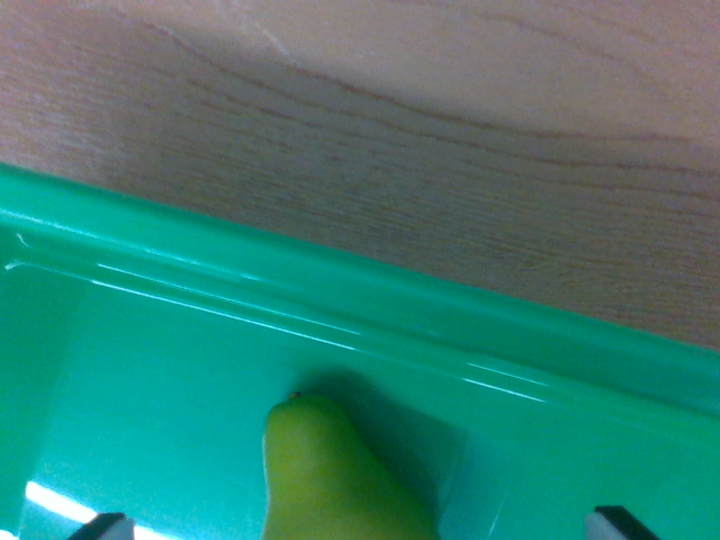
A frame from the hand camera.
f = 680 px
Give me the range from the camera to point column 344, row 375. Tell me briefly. The z-distance from the camera to point column 344, row 375 is 27.6 cm.
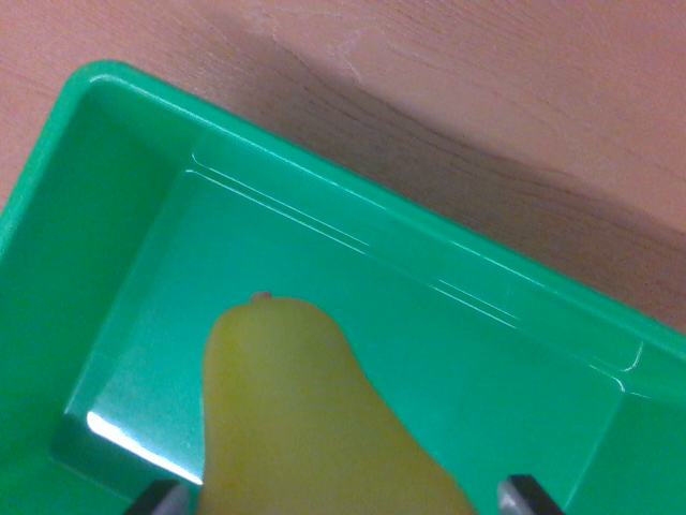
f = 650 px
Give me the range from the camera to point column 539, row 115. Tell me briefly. The z-distance from the camera to point column 539, row 115 is 45.6 cm.
